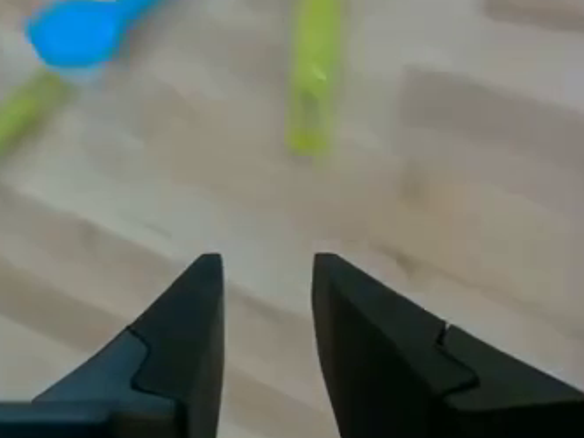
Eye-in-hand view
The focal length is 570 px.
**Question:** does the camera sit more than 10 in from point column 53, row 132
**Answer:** Yes.

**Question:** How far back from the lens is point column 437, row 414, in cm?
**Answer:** 6 cm.

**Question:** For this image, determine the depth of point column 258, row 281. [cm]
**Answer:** 30 cm.

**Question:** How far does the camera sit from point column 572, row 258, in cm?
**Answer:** 27 cm.

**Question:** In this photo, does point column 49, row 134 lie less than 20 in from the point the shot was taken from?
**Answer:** Yes.

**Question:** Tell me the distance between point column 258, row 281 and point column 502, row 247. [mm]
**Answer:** 118 mm.

